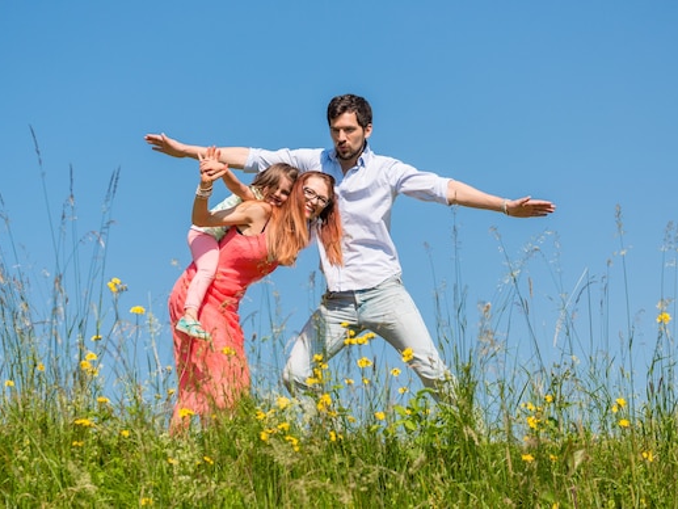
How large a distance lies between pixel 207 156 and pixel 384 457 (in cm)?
243

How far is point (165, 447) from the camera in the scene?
4.07 metres

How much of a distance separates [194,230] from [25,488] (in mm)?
2233

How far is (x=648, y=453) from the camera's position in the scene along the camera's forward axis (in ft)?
14.8

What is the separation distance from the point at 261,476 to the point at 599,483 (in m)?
1.61

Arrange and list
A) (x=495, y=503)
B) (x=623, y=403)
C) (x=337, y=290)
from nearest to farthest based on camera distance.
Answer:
(x=495, y=503)
(x=623, y=403)
(x=337, y=290)

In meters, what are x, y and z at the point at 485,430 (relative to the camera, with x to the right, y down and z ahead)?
(0.74, 0.88, 4.58)

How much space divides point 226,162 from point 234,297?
1.00 metres

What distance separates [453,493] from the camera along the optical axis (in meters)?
4.13

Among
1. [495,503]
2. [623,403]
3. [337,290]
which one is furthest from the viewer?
[337,290]

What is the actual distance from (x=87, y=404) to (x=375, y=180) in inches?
92.9

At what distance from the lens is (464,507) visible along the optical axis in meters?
3.99

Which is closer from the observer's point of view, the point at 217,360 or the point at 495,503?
the point at 495,503

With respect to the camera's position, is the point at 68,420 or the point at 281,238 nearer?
the point at 68,420

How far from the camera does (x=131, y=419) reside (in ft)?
14.1

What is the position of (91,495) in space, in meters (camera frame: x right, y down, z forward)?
(-1.04, 1.01, 3.79)

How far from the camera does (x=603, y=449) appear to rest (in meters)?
4.72

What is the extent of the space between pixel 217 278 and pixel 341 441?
5.69 feet

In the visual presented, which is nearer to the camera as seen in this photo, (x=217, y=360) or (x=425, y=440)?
(x=425, y=440)

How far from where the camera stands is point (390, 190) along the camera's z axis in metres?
5.97

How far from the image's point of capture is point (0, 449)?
4.28 meters

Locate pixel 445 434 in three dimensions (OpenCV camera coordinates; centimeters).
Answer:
(51, 87, 439)

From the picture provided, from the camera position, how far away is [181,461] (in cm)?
389
